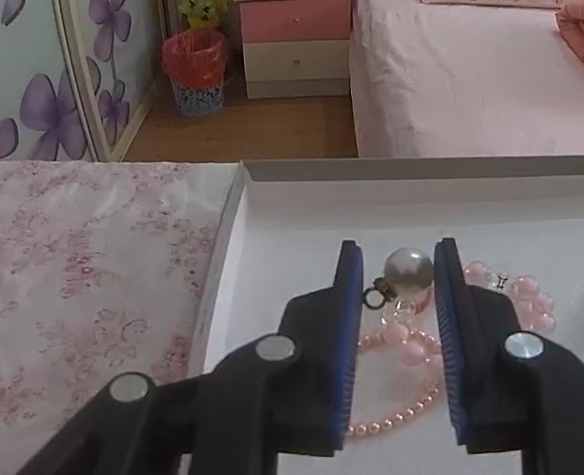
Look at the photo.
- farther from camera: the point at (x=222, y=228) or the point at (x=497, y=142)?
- the point at (x=497, y=142)
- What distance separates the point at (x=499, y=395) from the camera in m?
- 0.070 metres
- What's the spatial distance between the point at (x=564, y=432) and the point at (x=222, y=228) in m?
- 0.210 metres
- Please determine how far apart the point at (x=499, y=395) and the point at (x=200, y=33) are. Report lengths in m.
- 1.969 metres
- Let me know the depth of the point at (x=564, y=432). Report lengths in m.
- 0.055 metres
